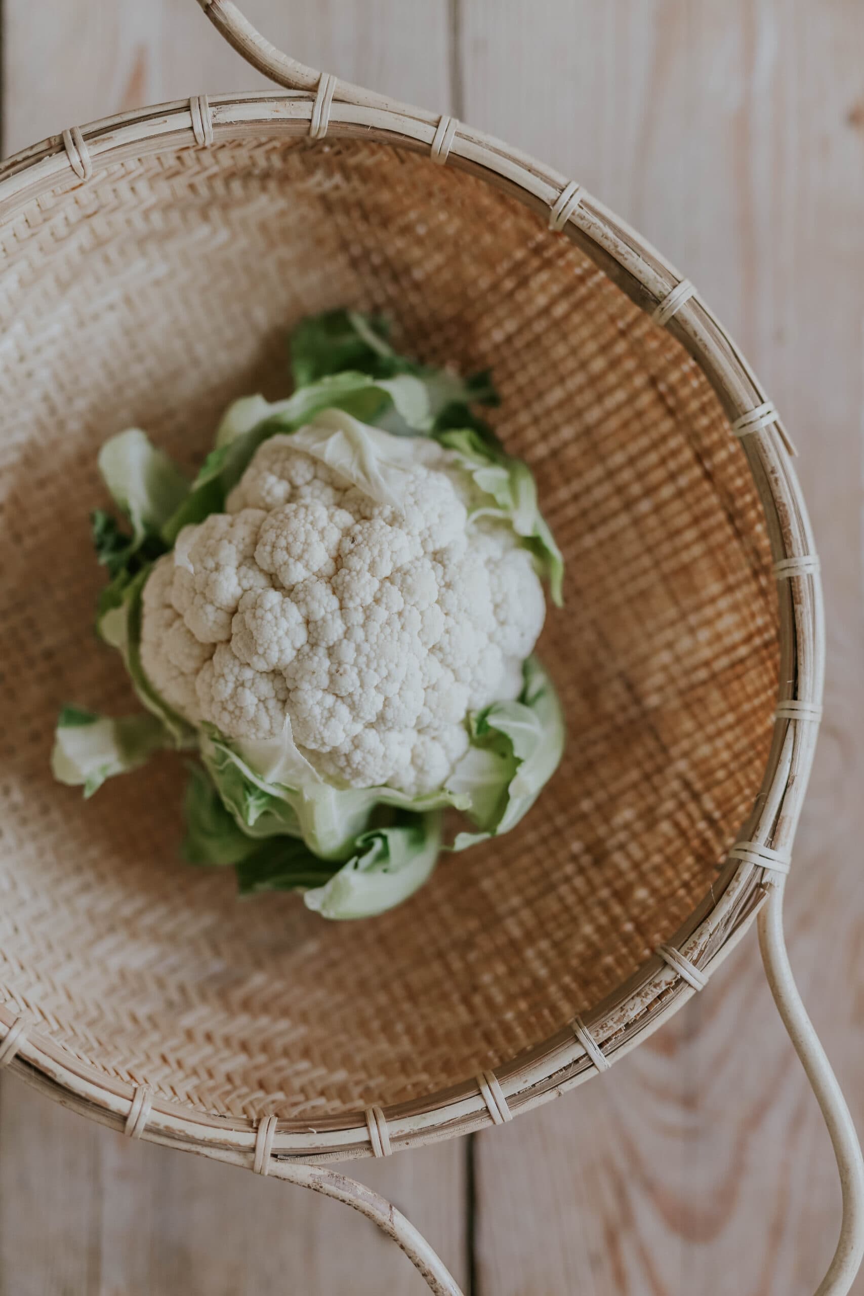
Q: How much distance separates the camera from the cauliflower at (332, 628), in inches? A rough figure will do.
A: 20 inches
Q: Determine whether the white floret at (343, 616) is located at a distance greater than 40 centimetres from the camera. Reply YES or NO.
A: YES
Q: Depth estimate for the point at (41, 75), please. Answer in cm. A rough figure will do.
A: 58 centimetres
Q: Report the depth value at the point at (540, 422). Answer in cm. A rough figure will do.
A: 58 centimetres
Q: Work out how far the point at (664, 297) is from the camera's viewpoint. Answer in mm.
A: 485 millimetres
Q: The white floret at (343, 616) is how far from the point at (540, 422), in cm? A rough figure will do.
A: 14 centimetres
